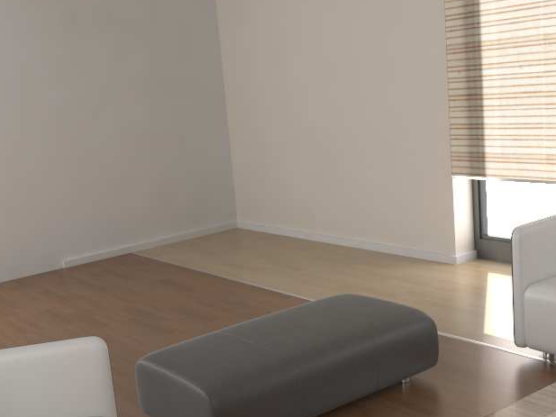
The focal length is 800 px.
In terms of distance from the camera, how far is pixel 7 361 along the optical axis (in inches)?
105

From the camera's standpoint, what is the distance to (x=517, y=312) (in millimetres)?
3977

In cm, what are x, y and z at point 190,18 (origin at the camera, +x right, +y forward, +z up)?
(-82, 748, 177)

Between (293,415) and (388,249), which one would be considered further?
(388,249)

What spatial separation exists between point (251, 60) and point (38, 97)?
1973 mm

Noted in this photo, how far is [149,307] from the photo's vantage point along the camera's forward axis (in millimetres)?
5425

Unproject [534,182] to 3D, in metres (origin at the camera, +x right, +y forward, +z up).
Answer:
(1.63, 5.28, 0.16)

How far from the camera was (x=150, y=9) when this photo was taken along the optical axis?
23.6 ft

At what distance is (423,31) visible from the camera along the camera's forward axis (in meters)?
5.79

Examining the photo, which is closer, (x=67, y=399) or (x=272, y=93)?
(x=67, y=399)

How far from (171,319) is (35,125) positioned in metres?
2.46

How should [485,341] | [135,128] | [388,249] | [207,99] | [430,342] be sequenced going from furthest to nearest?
[207,99], [135,128], [388,249], [485,341], [430,342]

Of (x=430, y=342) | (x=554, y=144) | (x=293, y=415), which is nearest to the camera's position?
(x=293, y=415)

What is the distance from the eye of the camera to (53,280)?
21.1ft

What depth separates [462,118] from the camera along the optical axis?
18.5ft

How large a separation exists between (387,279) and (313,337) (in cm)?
221

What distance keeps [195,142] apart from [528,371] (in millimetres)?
4466

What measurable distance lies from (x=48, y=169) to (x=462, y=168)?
3.39 m

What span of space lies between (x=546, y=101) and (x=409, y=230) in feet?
4.98

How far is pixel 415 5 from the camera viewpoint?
5.80 metres

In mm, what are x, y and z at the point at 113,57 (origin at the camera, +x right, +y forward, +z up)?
(-1450, 7017, 1340)

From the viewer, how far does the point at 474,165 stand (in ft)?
18.5

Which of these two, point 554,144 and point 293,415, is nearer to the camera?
point 293,415
